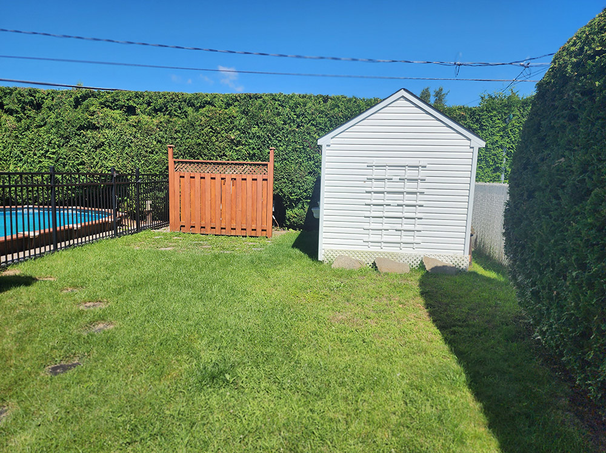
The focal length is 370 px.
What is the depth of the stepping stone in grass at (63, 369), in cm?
320.7
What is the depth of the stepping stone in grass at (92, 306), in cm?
465.6
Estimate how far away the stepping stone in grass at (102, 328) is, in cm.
401.2
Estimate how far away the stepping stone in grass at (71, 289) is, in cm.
518.8
